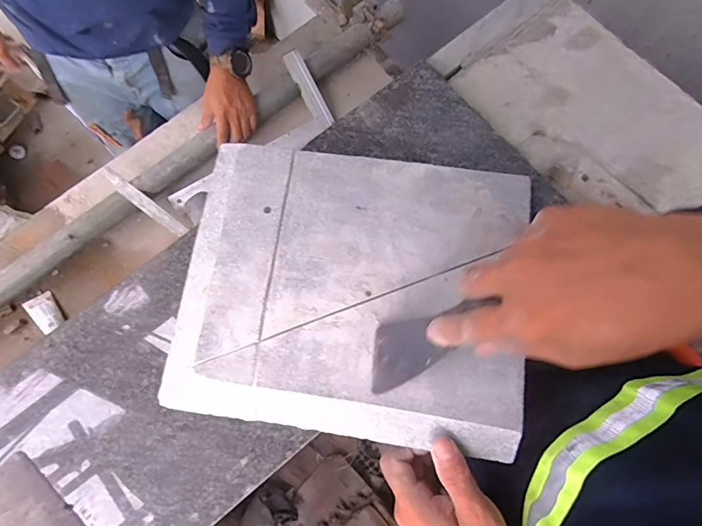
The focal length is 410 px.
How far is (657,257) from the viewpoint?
198 mm

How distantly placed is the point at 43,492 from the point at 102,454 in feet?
0.16

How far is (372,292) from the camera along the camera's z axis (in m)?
0.33

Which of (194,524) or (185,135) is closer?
(194,524)

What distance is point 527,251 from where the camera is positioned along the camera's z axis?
0.23m

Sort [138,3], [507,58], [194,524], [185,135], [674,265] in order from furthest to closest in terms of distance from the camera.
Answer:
[185,135]
[138,3]
[507,58]
[194,524]
[674,265]

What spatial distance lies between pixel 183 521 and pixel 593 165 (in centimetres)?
47.0

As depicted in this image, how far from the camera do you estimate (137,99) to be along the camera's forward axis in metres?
0.92

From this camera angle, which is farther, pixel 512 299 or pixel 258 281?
pixel 258 281

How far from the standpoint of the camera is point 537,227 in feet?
0.77

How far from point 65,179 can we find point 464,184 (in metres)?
1.92

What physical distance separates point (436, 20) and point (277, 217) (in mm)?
1041

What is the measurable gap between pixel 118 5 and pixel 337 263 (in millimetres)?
653

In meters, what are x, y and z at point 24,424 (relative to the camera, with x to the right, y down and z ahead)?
(-0.260, 0.129, 0.328)

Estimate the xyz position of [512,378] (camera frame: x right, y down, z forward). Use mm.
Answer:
(123, 88, 314)

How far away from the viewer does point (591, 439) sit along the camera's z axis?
29.5 cm

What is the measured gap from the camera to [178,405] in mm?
326

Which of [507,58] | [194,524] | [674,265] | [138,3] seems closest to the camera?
[674,265]

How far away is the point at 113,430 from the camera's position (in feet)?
1.07

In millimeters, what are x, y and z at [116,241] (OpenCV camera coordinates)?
(-455, -42, 800)

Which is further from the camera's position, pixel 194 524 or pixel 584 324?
pixel 194 524

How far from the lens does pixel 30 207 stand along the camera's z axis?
5.688 feet

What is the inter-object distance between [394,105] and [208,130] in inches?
20.57
